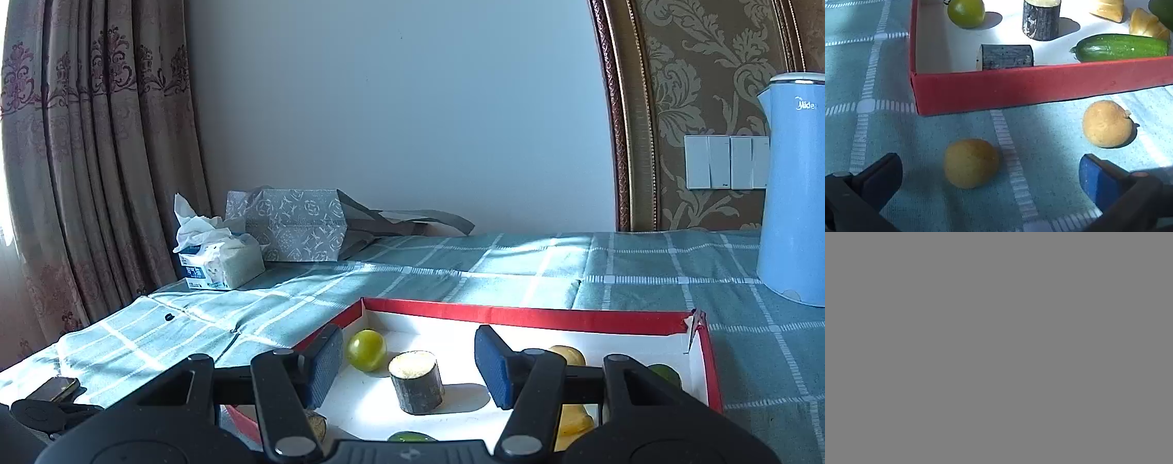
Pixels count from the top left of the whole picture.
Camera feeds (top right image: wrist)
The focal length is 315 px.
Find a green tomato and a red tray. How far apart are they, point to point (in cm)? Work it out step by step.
Green tomato: pixel (965, 8), depth ≈ 27.6 cm
Red tray: pixel (1068, 88), depth ≈ 20.6 cm
Offset across the image ≈ 10.1 cm
Depth offset = 27.6 - 20.6 = 7.0 cm
Straight-line distance = √(offset across the image² + depth offset²) = √(10.1² + 7.0²) = 12.3 cm
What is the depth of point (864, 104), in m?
0.203
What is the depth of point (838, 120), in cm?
19.0
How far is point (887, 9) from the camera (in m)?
0.336
